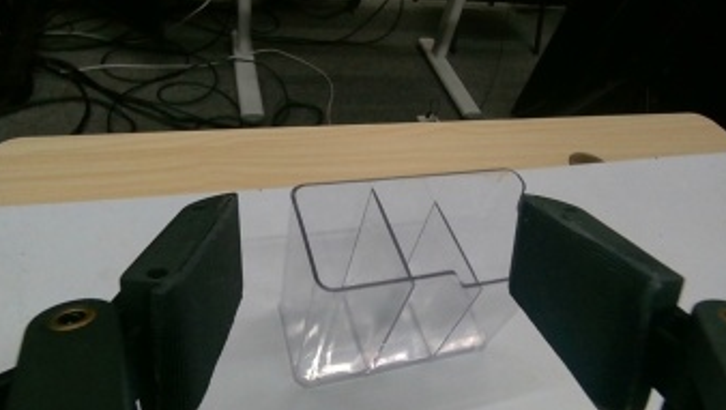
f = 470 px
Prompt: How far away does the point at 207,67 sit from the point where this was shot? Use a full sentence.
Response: The distance from the camera to the point at 207,67 is 150.7 cm.

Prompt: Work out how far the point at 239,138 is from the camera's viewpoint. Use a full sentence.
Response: The point at 239,138 has a depth from the camera of 41.8 cm.

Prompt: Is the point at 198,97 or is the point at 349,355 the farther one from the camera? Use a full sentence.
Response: Given the point at 198,97 and the point at 349,355, the farther one from the lens is the point at 198,97.

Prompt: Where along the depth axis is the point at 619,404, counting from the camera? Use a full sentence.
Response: The distance between the lens and the point at 619,404 is 7.7 cm.

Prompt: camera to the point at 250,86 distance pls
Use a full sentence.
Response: The point at 250,86 lies at roughly 144.8 cm from the camera.

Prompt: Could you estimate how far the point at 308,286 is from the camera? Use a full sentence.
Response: The estimated depth of the point at 308,286 from the camera is 21.0 cm.

